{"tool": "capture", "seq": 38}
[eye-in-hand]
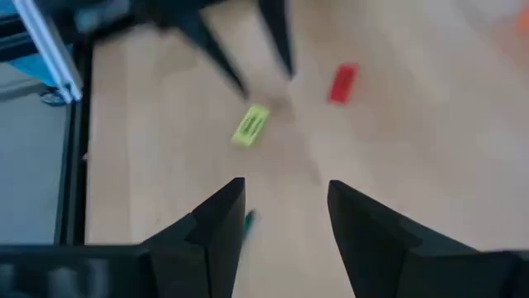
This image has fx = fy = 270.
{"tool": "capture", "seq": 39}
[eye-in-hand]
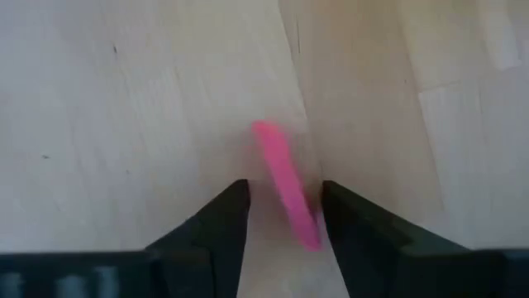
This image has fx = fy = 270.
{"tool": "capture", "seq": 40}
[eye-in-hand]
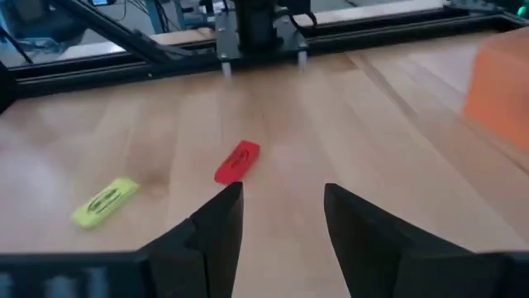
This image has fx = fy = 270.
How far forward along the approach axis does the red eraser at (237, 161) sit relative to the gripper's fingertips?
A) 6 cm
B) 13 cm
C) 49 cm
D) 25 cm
B
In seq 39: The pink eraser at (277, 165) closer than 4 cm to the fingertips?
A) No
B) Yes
B
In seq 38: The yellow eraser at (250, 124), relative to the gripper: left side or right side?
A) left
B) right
A
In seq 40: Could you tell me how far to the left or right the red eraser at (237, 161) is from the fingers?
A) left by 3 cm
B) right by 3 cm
A
